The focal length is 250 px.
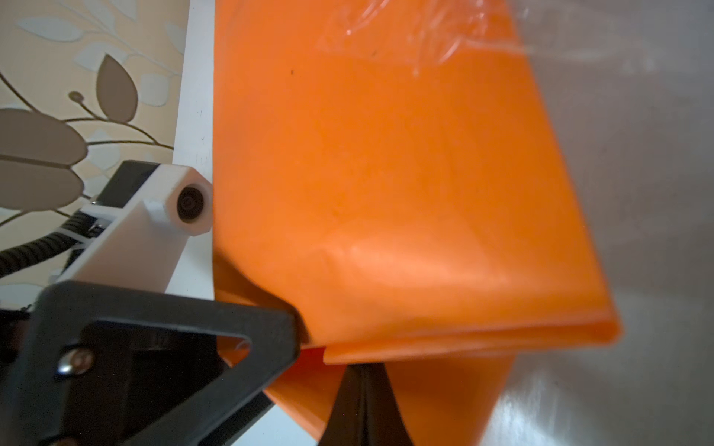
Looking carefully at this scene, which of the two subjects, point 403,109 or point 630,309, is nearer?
point 403,109

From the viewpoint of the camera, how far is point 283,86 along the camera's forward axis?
0.278 ft

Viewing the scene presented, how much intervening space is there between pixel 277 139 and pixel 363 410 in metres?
0.079

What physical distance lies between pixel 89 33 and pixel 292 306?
0.678m

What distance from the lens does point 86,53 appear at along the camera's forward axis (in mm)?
444

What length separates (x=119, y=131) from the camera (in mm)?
486

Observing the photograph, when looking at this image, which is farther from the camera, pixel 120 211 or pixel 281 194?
pixel 120 211

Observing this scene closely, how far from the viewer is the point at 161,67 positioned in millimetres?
522

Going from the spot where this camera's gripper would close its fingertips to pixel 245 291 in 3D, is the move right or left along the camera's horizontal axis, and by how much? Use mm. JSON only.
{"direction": "left", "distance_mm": 43}

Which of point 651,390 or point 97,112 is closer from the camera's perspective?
point 651,390

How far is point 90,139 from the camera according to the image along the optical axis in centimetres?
45.9

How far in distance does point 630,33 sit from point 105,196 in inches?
9.70

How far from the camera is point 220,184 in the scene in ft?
0.346

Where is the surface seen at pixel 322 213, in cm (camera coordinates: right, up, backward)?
(-1.2, 0.1, -7.1)

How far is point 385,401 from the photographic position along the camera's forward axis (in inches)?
2.59

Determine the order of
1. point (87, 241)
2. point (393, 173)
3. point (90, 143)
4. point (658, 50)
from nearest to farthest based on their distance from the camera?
point (393, 173)
point (658, 50)
point (87, 241)
point (90, 143)

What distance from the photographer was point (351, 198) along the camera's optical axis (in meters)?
0.066

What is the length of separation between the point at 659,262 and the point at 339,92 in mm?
115

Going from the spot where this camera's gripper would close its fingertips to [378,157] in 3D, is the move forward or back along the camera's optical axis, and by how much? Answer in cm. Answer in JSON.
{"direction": "back", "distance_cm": 3.0}

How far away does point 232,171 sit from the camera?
0.100 m

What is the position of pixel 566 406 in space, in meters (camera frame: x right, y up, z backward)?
(0.076, -0.067, -0.095)

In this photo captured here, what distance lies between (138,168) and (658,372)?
24.3cm

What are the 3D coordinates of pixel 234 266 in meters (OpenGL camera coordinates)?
(-0.050, -0.017, -0.095)

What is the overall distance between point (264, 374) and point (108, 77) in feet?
2.173

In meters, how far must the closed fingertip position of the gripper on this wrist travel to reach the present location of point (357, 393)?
0.027

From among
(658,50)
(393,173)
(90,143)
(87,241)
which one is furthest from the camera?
(90,143)

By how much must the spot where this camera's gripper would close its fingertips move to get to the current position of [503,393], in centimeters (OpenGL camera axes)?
(6.0, -2.1, -1.3)
